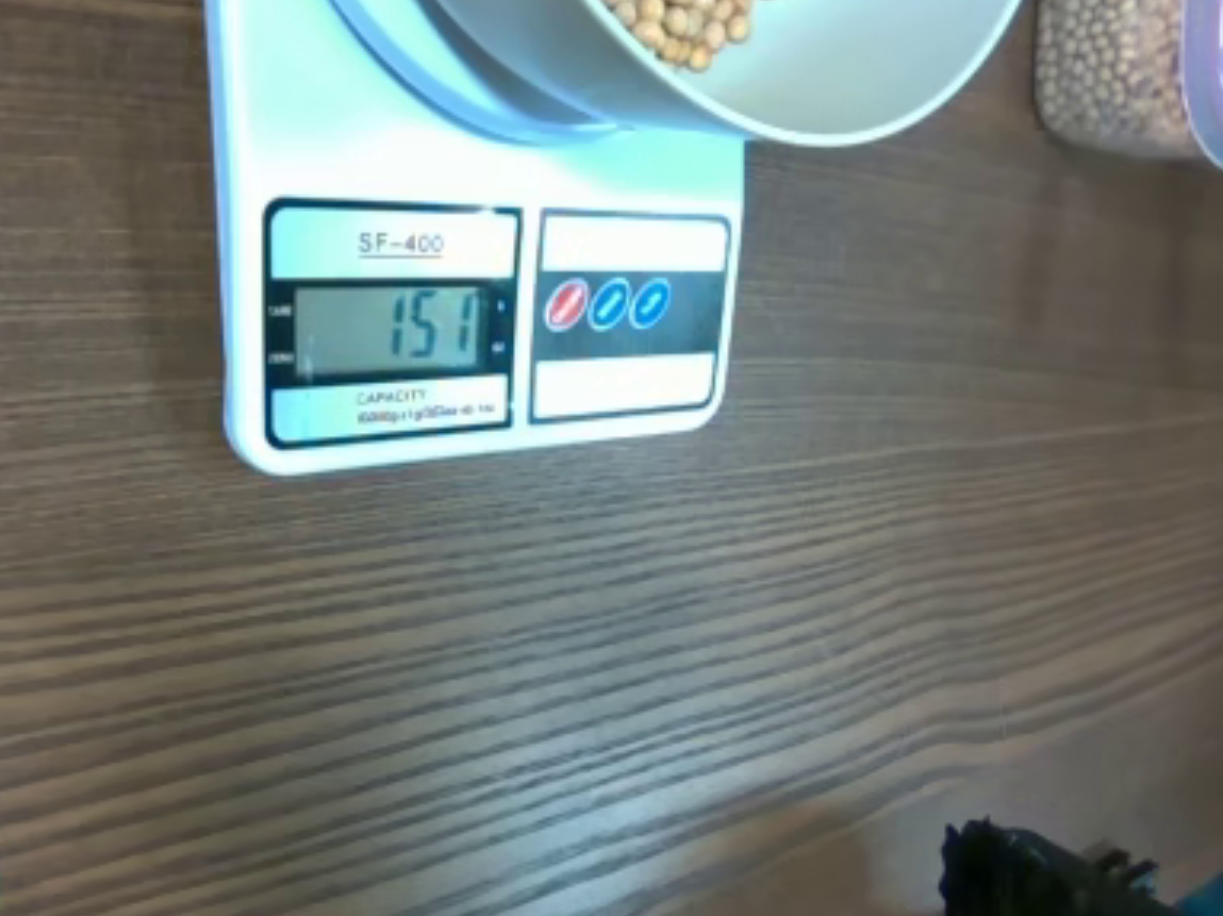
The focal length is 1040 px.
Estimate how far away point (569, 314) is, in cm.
27.2
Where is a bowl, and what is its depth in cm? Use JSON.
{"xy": [882, 23], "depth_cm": 23.5}
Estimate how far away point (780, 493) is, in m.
0.353
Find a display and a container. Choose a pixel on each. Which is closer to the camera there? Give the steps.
Display: pixel (372, 327), depth ≈ 24.1 cm
Container: pixel (1138, 97), depth ≈ 37.1 cm
Depths: 24.1 < 37.1
Closer: display
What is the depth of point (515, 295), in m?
0.261
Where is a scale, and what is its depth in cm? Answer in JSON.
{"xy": [477, 244], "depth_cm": 25.1}
